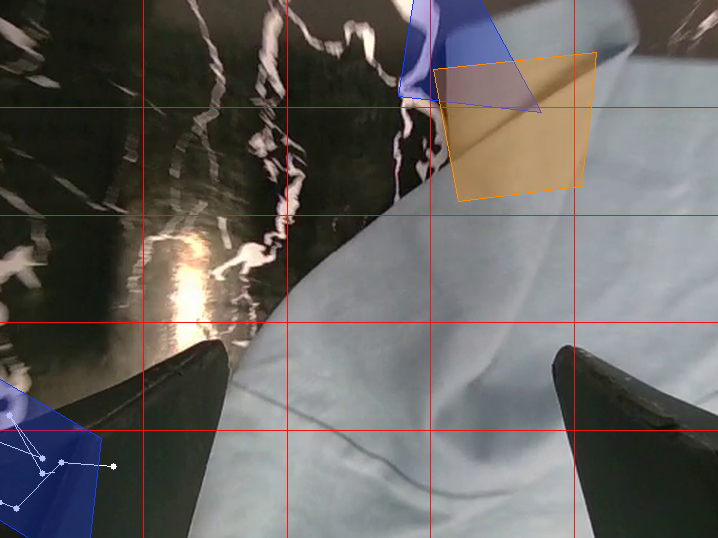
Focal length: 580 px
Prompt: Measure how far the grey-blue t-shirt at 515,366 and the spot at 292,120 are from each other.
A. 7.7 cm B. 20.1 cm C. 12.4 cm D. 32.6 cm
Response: C. 12.4 cm

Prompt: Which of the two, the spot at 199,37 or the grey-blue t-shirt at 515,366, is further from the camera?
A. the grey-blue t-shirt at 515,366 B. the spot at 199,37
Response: A. the grey-blue t-shirt at 515,366

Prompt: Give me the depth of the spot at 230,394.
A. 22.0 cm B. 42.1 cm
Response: A. 22.0 cm

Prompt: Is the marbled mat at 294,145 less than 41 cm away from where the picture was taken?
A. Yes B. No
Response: A. Yes

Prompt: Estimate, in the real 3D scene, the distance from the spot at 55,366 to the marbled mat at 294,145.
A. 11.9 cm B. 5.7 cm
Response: A. 11.9 cm

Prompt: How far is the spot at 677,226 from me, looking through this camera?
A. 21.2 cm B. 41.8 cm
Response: A. 21.2 cm

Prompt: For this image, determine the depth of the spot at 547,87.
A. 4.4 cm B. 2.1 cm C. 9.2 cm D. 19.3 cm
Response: D. 19.3 cm

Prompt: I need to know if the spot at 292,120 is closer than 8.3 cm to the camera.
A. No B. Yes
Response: A. No

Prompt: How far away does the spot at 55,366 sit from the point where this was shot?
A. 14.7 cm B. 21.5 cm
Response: B. 21.5 cm

